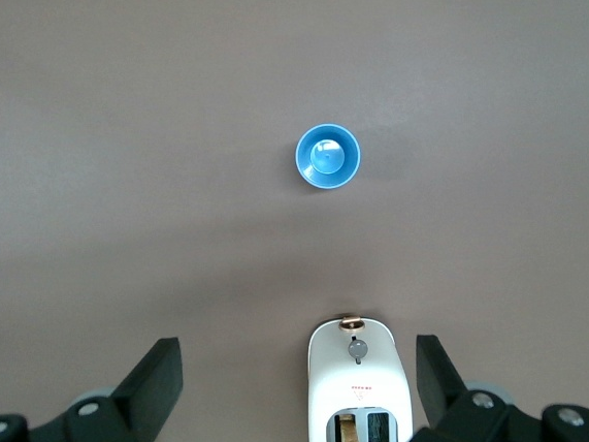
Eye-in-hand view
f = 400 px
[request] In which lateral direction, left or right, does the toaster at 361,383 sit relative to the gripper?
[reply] right
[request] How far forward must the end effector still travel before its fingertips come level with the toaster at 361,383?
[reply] roughly 292 mm
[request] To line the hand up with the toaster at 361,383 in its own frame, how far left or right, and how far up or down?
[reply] right by 57 mm, down by 198 mm
